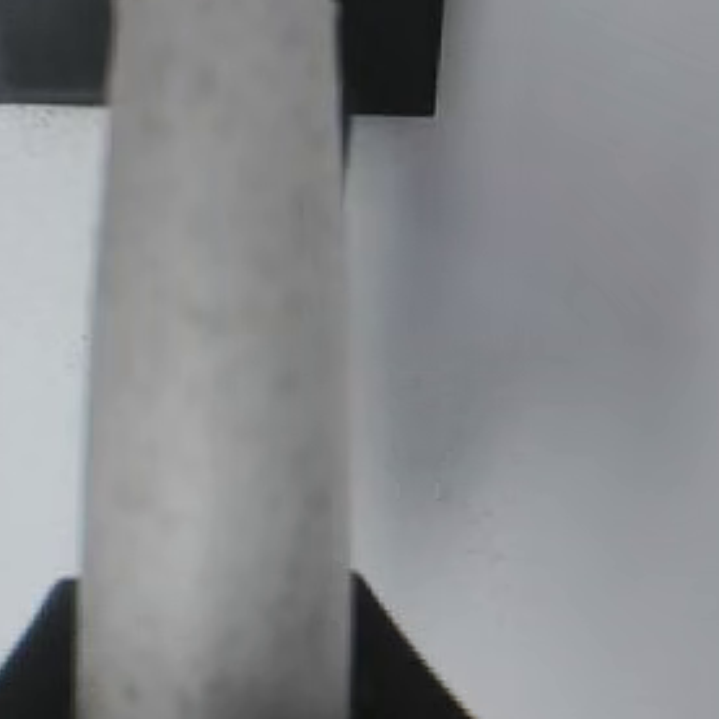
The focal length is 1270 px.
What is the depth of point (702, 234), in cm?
24.6
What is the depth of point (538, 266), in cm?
24.8
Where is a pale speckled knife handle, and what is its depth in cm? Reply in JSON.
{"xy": [214, 582], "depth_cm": 8.4}
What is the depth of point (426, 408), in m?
0.26
